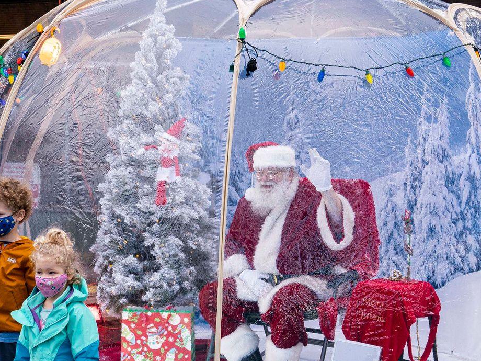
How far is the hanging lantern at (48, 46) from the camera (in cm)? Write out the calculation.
Edge pixels: (58, 28), (43, 64)
Real span ≈ 22.4 cm
Apparent span = √((58 − 43)² + (64 − 28)²) = 39 px
Focal length ≈ 800 px
Depth = focal length × real span / apparent span = 800 × 22.4 / 39 = 459.5 cm
